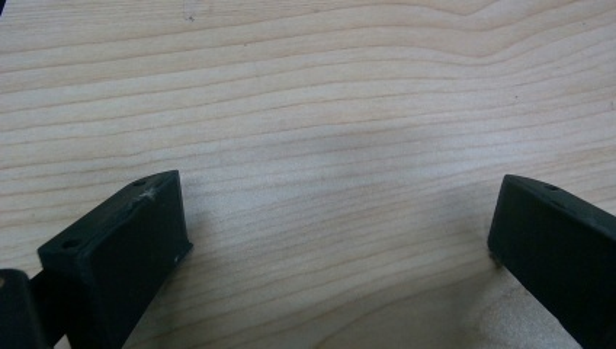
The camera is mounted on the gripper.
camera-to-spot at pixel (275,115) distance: 122 mm.
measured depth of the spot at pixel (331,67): 131 mm.
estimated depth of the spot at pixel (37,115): 122 mm.
